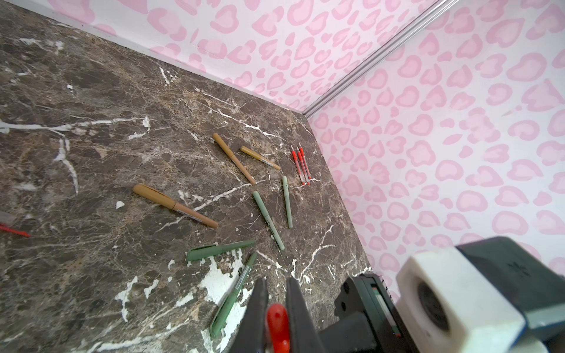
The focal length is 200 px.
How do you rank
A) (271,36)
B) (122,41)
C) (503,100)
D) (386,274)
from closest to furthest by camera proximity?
1. (122,41)
2. (271,36)
3. (503,100)
4. (386,274)

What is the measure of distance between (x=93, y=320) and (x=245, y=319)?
24.8cm

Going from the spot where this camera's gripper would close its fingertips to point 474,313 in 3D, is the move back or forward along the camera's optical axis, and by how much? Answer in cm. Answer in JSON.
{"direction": "back", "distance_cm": 2.5}

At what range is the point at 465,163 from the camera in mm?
638

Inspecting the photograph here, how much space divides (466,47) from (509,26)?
9.1 cm

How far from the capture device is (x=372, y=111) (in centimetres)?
79.5

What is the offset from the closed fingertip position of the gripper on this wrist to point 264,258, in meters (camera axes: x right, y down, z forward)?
(-0.020, 0.107, 0.312)

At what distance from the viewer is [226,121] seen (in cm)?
49.2

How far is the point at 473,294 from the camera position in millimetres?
73

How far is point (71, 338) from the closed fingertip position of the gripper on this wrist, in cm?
24.2

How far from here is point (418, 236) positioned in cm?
72.6

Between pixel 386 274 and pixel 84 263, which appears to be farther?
pixel 386 274

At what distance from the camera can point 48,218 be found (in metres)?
0.213

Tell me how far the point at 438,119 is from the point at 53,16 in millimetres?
970

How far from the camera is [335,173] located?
894mm

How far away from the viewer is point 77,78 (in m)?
0.291

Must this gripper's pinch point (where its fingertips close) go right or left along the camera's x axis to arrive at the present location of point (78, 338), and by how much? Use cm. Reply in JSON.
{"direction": "left", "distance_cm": 19.4}

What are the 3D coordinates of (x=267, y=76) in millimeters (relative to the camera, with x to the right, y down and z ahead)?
(-25, -303, 640)

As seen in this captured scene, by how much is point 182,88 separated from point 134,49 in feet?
0.342

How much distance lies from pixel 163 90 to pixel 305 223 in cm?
45.2

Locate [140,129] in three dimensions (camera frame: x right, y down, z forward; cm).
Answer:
(-22.2, -7.3, 32.8)

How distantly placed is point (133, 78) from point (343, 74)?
731 mm

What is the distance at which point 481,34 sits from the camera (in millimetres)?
597

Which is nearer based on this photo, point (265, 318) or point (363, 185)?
point (265, 318)

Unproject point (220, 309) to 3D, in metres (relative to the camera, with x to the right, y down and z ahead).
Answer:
(-0.082, 0.188, 0.297)

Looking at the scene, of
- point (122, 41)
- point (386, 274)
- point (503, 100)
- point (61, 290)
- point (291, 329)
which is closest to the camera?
point (291, 329)
